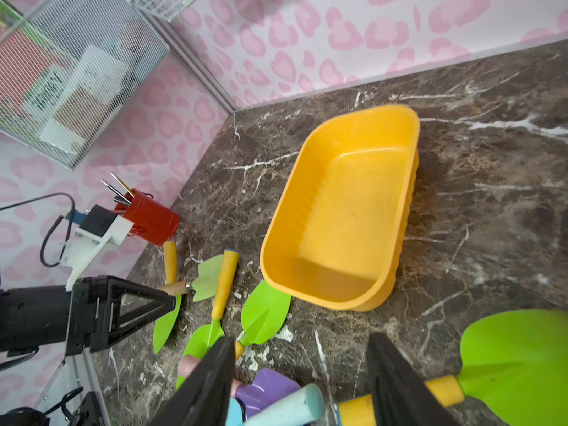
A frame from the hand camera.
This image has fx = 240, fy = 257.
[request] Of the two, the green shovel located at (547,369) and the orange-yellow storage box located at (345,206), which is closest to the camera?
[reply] The green shovel.
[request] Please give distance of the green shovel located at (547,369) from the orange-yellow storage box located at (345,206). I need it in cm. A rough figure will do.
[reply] 23 centimeters.
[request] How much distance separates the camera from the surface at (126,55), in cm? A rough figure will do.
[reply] 54 centimeters.
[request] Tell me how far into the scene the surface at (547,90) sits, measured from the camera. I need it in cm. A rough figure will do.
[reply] 26 centimeters.
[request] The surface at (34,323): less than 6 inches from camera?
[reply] Nope.
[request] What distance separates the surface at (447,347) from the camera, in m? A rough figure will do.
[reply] 0.21 meters.
